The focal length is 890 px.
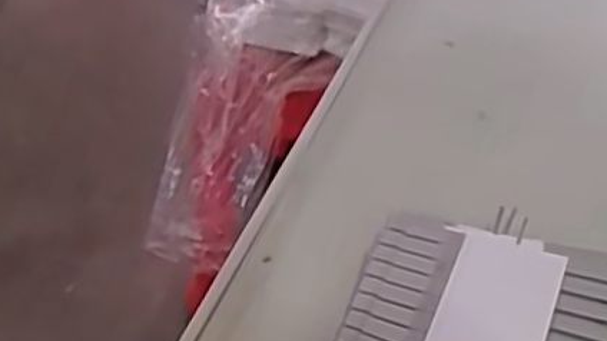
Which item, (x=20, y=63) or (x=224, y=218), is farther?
(x=20, y=63)

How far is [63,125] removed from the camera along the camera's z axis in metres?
1.83

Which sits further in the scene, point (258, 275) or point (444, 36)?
point (444, 36)

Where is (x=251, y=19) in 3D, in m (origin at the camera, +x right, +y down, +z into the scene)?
(-0.046, -0.130, 0.768)

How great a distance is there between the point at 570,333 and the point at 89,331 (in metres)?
1.06

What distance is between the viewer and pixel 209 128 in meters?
0.77

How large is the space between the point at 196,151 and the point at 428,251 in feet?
1.59

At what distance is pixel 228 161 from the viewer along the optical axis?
793 millimetres

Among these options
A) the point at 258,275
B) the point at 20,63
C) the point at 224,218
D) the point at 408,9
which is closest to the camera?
the point at 258,275

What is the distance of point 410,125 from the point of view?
39.2 cm

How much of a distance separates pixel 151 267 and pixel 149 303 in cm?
5.6

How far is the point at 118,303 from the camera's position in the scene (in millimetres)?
1281

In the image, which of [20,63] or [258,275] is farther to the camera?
[20,63]

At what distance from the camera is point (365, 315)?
1.009 ft

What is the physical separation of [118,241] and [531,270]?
1.09 metres

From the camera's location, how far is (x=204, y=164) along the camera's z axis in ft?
2.58

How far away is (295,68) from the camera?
83.7 cm

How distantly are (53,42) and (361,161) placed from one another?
1637mm

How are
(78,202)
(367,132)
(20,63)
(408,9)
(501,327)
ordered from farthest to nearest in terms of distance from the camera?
(20,63), (78,202), (408,9), (367,132), (501,327)

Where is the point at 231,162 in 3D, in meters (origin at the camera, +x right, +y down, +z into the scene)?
(-0.065, -0.007, 0.794)

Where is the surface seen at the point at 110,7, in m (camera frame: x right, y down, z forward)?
(-0.413, -0.348, 1.880)

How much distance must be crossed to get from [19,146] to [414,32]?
1333 millimetres

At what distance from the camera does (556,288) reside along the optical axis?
0.31m
